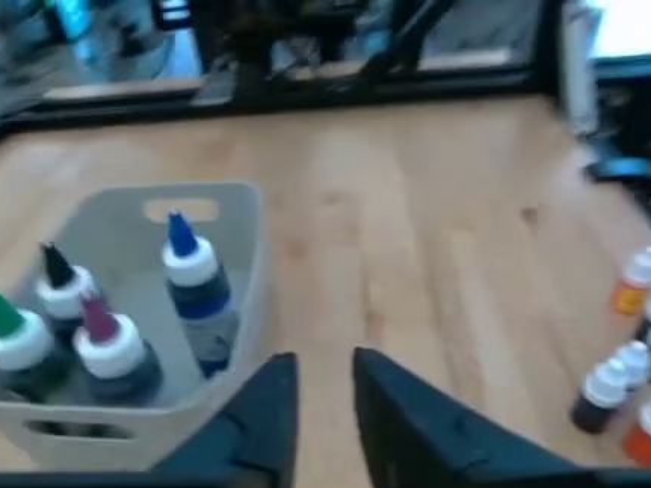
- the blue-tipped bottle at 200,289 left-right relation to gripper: Left.
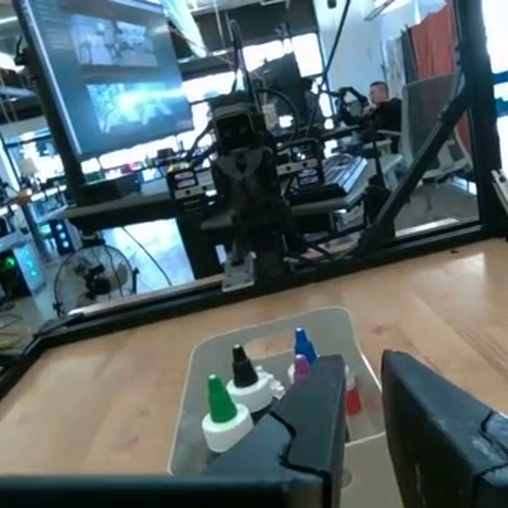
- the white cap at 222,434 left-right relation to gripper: Left.
